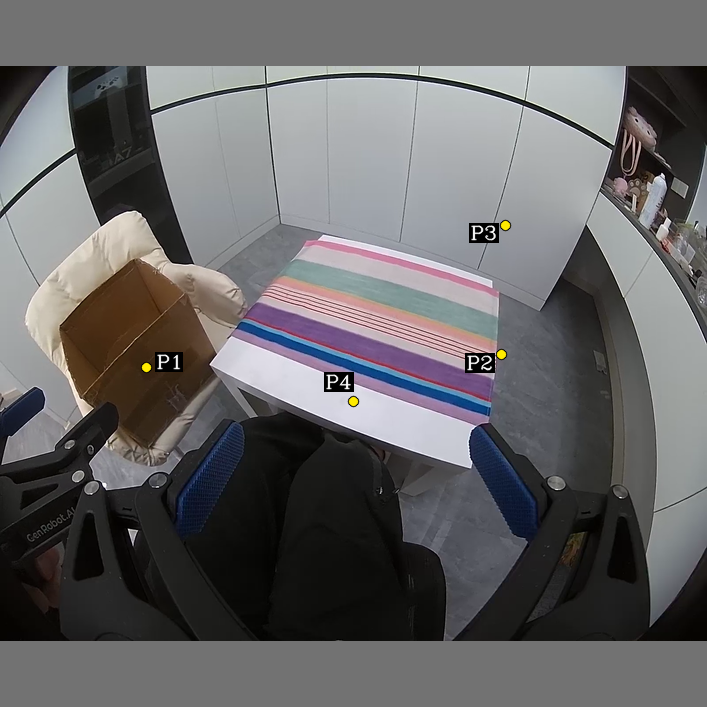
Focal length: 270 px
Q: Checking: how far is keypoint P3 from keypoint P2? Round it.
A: Looks like 0.63 meters.
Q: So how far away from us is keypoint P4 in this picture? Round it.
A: 0.49 meters from the camera.
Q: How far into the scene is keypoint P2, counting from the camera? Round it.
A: It's about 1.14 meters away.
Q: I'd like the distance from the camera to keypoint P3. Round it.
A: 1.10 meters.
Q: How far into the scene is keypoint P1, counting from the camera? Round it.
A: Its depth is about 0.38 meters.
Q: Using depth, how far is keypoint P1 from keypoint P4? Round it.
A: approx 0.39 meters
